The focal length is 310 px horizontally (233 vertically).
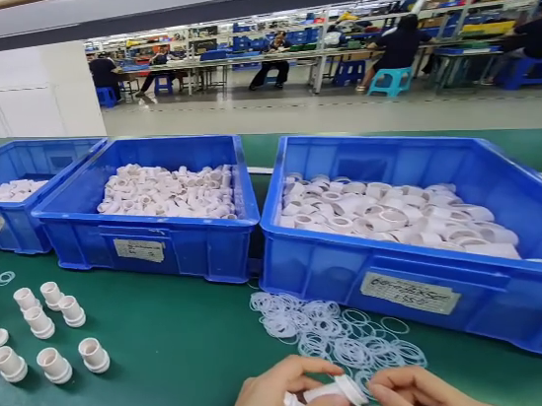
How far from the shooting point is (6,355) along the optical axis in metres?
0.325

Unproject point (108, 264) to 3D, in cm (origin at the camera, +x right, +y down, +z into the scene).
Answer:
(-27.3, 15.5, 51.8)

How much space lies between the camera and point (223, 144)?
85.1 cm

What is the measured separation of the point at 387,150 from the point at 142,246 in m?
0.625

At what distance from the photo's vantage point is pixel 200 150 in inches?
32.84

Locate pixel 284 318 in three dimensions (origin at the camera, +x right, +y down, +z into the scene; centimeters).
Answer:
(0.9, 20.6, 50.6)

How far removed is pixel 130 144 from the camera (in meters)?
0.793

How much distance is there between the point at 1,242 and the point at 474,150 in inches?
39.01

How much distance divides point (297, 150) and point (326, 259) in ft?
1.412

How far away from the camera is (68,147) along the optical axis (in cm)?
80.2

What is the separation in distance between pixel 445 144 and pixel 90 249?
0.782 m

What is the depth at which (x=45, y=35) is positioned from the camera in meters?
0.581

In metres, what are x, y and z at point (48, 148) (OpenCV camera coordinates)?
(-0.676, -0.222, 0.810)

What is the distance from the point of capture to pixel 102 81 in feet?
14.386

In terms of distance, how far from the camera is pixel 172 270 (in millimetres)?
539

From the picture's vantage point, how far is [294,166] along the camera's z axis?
2.885ft

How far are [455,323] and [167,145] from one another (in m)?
0.654
